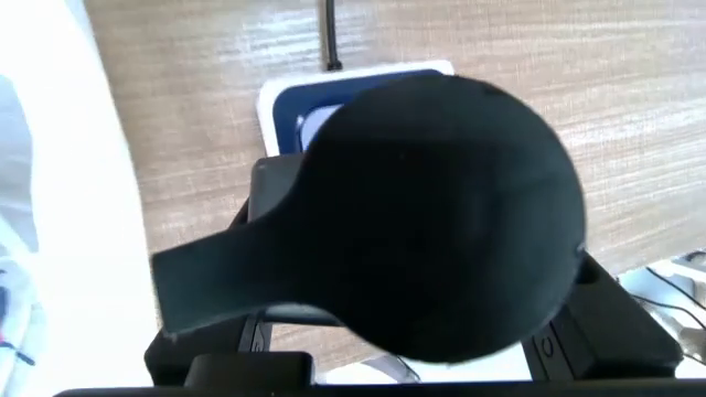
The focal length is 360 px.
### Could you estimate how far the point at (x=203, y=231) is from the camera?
Approximately 0.217 metres.

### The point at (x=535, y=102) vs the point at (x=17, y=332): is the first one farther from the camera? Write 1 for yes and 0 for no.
1

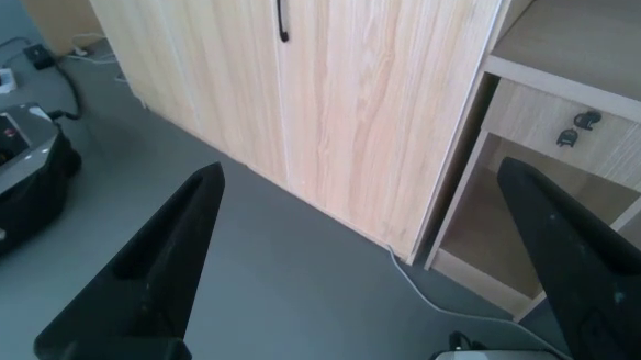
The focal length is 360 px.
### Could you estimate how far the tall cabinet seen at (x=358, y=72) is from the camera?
Approximately 0.690 metres.

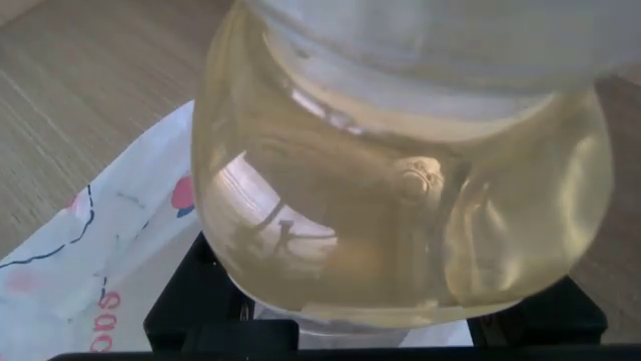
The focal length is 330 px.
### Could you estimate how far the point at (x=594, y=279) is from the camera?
Approximately 0.201 metres.

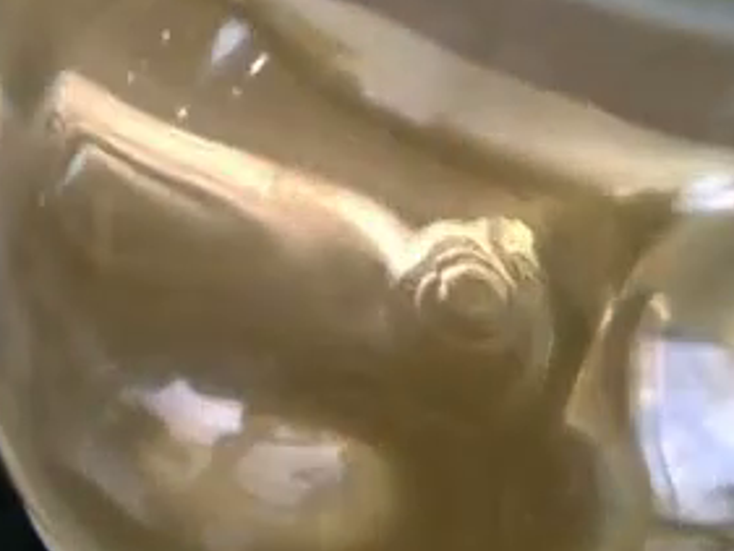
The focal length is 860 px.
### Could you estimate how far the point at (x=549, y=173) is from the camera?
Approximately 0.193 metres.

